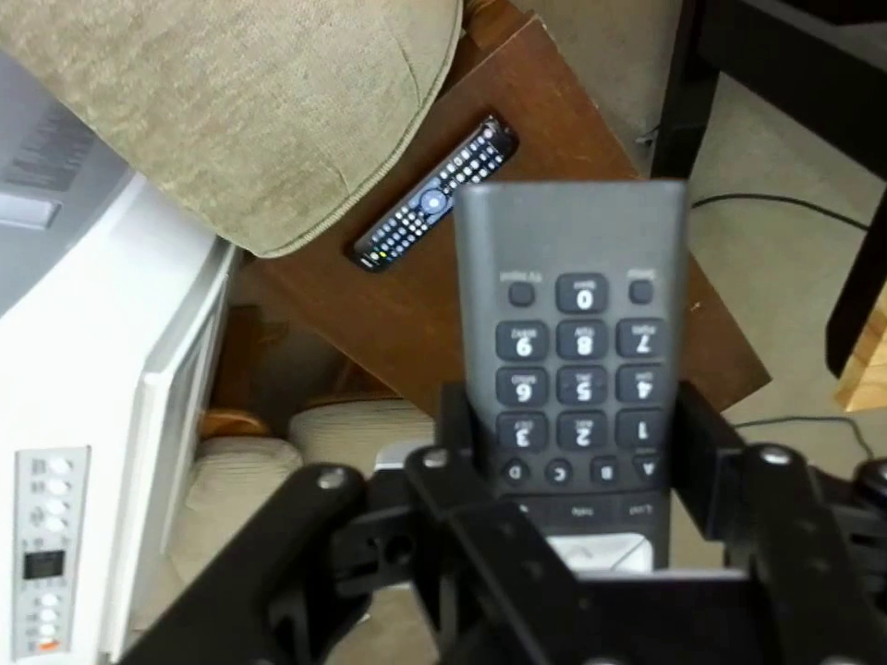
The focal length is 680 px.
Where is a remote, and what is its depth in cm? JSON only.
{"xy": [578, 240], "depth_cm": 14.2}
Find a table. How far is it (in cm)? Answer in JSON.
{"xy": [569, 120], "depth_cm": 67.8}
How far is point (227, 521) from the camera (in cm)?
110.5
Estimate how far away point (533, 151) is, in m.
0.69
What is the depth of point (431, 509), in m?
0.11
